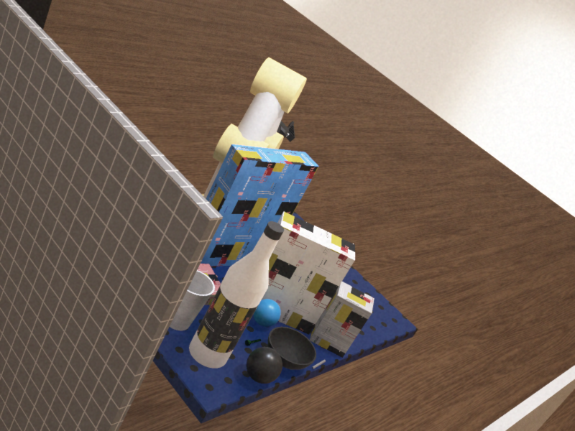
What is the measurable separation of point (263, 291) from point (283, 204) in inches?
14.40

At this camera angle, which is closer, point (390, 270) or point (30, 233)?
point (30, 233)

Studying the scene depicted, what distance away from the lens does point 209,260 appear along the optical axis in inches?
60.80

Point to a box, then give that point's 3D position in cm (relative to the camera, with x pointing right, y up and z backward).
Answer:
[306, 271], at (3.9, -11.4, -144.3)

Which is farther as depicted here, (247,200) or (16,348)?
(247,200)

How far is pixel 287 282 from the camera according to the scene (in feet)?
4.788

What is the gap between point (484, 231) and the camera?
14.373ft

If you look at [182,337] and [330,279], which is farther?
[330,279]

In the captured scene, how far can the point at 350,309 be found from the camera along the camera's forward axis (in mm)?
1449

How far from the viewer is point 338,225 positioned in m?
3.552

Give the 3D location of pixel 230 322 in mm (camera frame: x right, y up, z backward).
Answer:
(-100, -188, -1245)

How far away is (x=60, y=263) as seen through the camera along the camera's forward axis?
1.031m

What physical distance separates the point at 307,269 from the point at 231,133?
0.369m

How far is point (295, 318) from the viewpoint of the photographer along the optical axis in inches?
58.99

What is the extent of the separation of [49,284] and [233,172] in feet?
1.585

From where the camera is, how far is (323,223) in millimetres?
3495

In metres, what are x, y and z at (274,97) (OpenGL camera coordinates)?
(-0.028, 0.265, -1.599)

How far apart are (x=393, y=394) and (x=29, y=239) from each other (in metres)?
1.826
